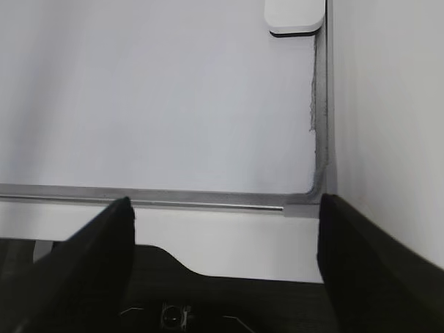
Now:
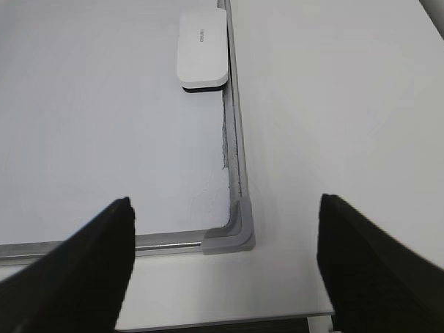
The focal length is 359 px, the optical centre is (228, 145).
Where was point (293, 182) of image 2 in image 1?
[387, 150]
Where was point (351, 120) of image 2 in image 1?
out of view
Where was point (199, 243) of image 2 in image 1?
[281, 208]
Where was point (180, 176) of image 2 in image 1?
[264, 134]
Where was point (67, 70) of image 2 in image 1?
[149, 5]
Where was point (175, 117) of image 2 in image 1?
[260, 67]
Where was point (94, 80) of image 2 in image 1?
[177, 18]
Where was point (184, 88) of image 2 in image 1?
[271, 32]
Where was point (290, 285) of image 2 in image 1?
hidden
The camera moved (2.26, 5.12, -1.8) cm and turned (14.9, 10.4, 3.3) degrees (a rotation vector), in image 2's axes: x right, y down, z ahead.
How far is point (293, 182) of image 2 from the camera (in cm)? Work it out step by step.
Match in image 1: (387, 150)
Lens distortion: small
Corrected for the turn = (387, 150) rotated by (-14.9, -10.4, -3.3) degrees = (320, 236)
Parallax in y = 236 - 182 = 54 px
Pixels from centre = 236 - 145 = 91 px
Depth = (focal length · move down - pixels from centre · move ahead) / parallax = (359 · 5.12 - 91 · (-1.8)) / 54 = (1838.08 - (-163.8)) / 54 = 2001.88 / 54 = 37.1 cm
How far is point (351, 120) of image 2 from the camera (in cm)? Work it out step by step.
Match in image 1: out of view, so can't triangulate
Depth ≈ 40.5 cm
